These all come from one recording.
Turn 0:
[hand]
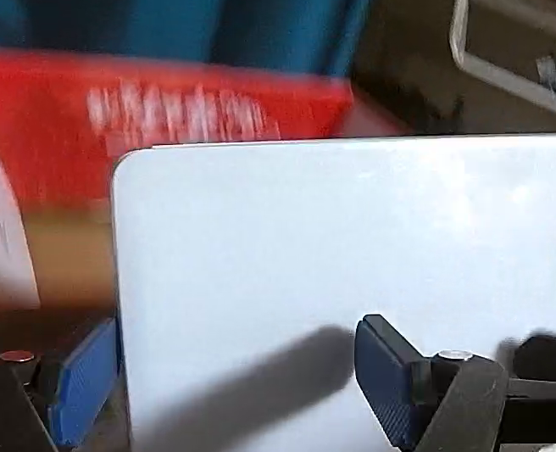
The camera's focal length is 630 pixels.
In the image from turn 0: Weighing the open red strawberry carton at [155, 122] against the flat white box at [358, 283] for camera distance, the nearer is the flat white box.
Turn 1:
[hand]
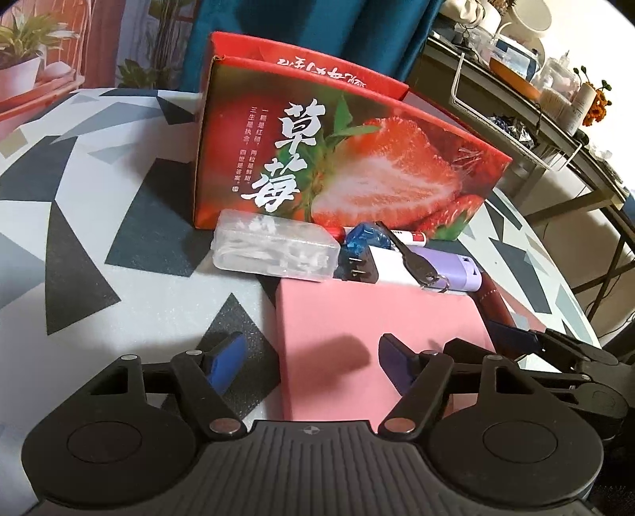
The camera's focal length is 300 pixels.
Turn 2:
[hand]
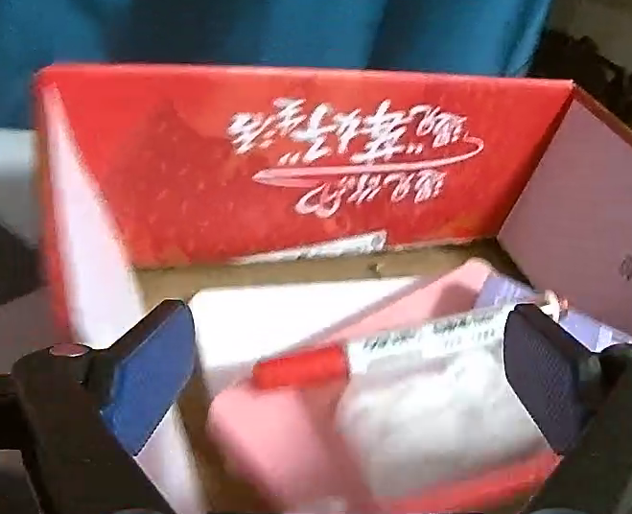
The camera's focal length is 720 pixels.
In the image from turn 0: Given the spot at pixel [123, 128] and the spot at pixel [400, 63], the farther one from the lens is the spot at pixel [400, 63].
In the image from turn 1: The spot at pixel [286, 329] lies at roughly 0.16 m from the camera.
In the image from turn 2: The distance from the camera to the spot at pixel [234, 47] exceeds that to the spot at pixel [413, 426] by 0.15 m.
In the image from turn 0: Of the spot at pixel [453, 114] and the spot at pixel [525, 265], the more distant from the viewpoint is the spot at pixel [453, 114].
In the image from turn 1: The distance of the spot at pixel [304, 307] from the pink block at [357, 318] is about 0.03 m.
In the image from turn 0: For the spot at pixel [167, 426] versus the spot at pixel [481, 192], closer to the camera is the spot at pixel [167, 426].
